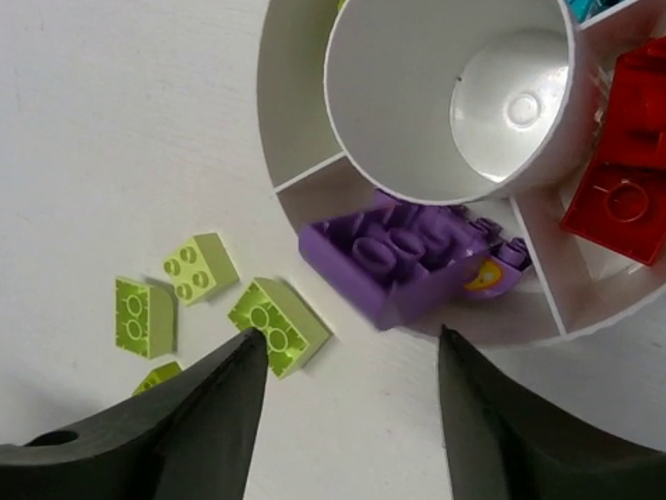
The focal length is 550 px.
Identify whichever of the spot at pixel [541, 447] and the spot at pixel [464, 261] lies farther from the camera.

The spot at pixel [464, 261].

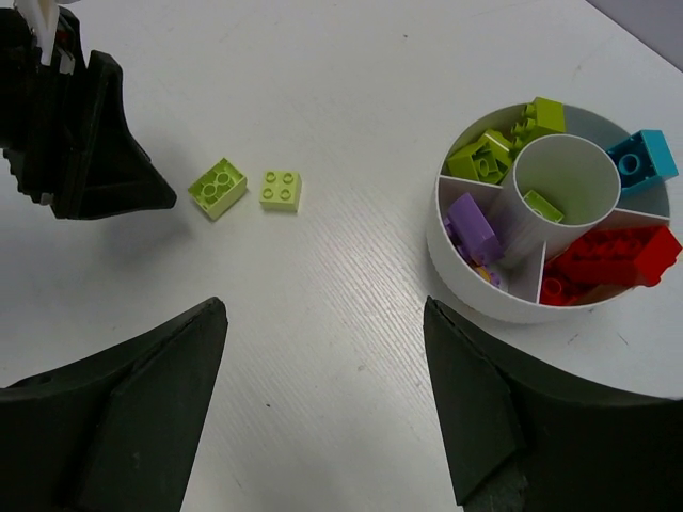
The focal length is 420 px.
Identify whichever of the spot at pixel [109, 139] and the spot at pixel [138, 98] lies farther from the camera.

The spot at pixel [138, 98].

